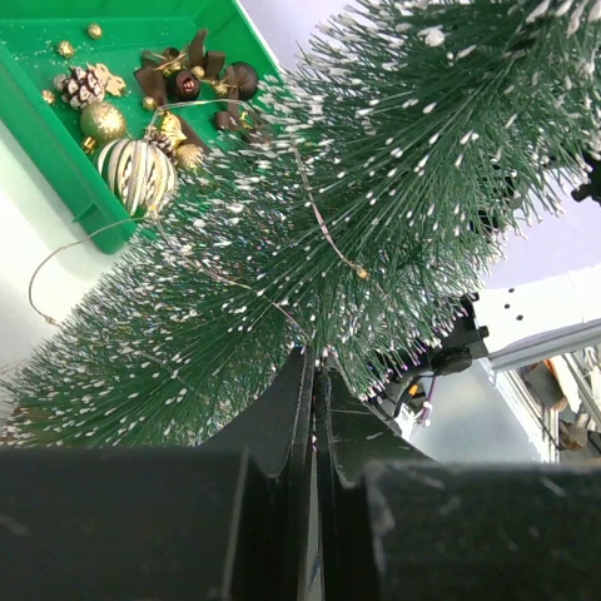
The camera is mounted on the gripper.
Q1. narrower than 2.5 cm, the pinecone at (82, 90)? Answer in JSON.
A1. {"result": false}

